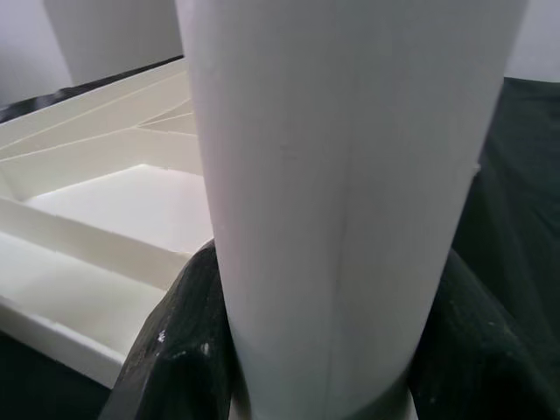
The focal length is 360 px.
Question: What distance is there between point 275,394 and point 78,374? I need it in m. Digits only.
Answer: 0.11

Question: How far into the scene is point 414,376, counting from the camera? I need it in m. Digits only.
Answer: 0.06

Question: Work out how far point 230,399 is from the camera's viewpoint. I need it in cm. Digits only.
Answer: 7

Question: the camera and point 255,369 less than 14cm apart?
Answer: Yes.

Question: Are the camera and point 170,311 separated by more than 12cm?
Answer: No.

